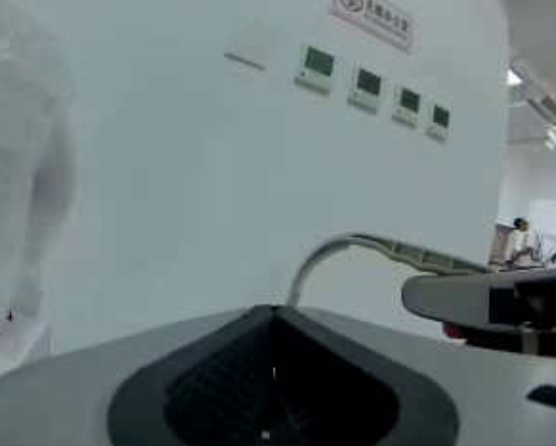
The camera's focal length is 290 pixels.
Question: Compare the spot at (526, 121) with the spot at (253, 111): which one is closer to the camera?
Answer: The spot at (253, 111)

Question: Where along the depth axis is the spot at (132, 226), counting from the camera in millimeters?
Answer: 496 mm

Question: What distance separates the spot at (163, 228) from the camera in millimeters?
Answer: 516 mm

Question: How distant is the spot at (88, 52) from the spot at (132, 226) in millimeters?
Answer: 333 mm

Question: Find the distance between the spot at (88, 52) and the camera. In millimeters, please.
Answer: 400 mm

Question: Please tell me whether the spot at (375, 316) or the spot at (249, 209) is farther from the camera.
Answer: The spot at (375, 316)

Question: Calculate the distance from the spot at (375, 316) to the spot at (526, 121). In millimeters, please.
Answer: 4550 mm

